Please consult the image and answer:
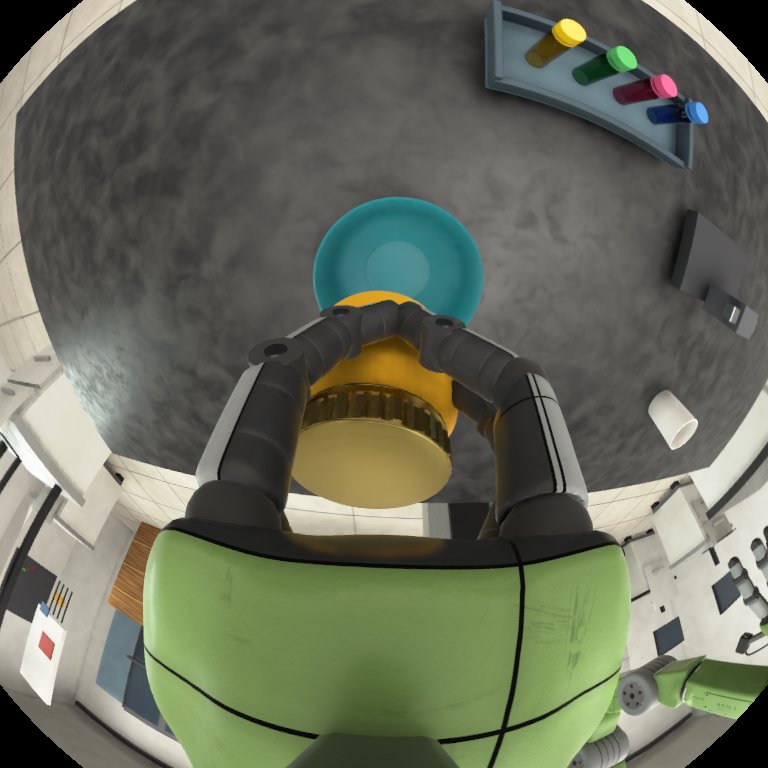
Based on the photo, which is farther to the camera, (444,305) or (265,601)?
(444,305)

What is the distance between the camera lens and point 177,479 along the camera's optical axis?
2050mm

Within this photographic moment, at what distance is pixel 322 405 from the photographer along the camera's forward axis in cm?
11.3

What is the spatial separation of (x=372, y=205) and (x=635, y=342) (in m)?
0.389

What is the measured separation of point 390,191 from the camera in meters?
0.236

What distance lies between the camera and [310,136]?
0.662ft

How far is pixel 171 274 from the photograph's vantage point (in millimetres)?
283

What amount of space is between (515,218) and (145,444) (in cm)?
77.3

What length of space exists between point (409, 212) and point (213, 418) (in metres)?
0.417

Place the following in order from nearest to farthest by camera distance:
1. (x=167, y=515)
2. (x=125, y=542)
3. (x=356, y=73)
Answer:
(x=356, y=73)
(x=167, y=515)
(x=125, y=542)

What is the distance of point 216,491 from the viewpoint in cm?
4.3

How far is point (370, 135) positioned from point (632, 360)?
1.452ft

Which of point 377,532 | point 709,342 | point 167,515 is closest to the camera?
point 709,342

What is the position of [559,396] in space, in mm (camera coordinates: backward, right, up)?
(-369, 251, -18)

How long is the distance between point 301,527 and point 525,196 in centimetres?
266.7

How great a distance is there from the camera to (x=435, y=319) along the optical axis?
0.340 feet

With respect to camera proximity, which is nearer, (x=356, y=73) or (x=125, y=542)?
(x=356, y=73)

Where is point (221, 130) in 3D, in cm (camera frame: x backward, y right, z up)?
(-18.7, -16.6, 25.9)

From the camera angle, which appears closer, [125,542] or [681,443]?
[681,443]

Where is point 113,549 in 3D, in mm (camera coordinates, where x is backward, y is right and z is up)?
(-3052, -4859, -2973)

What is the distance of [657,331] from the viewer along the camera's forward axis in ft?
0.957

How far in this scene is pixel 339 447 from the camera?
0.376ft

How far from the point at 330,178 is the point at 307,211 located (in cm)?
4.0
